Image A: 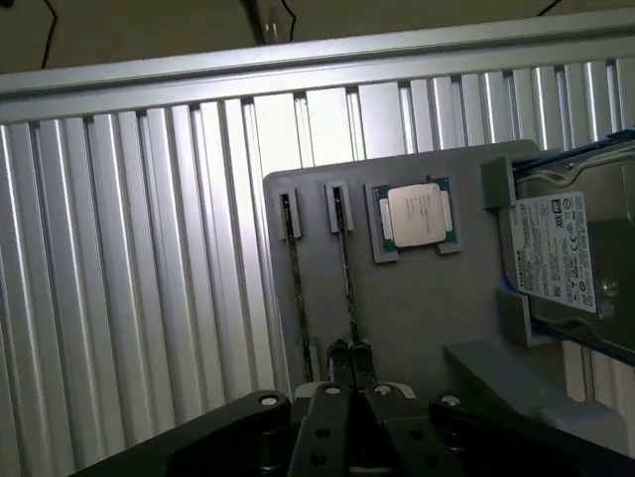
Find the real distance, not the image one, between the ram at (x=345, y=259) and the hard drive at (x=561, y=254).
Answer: roughly 0.129 m
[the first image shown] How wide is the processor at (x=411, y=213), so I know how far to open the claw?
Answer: roughly 0.051 m
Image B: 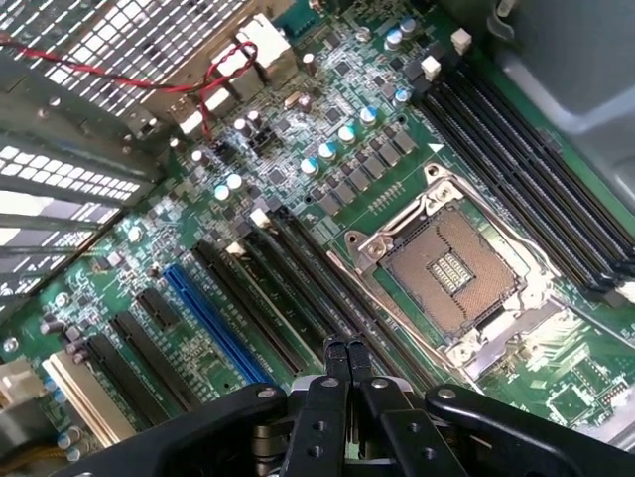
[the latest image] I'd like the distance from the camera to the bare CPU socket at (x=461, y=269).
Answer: roughly 0.206 m
